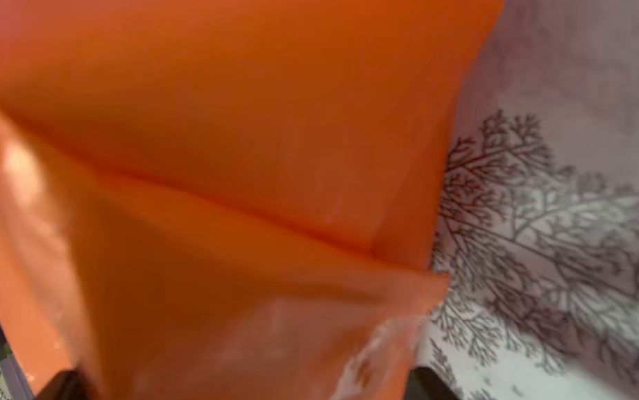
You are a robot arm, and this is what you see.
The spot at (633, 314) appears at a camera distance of 96 mm.
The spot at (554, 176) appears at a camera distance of 94 mm.
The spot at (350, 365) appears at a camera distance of 99 mm.
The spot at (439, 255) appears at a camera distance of 120 mm.
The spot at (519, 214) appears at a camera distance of 102 mm.
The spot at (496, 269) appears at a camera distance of 111 mm.
